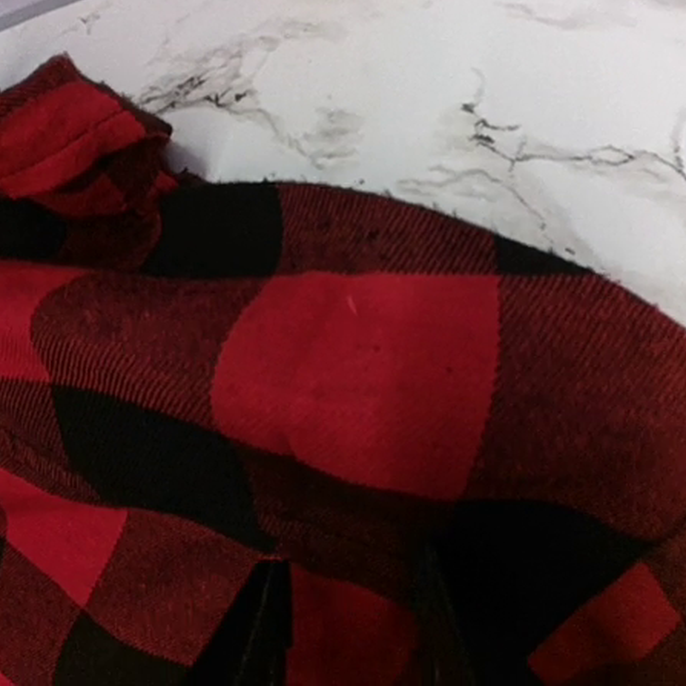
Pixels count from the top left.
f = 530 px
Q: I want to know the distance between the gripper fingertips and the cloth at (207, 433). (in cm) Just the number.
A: 4.0
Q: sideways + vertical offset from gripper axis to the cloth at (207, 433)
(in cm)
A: left: 2.5 / up: 3.0
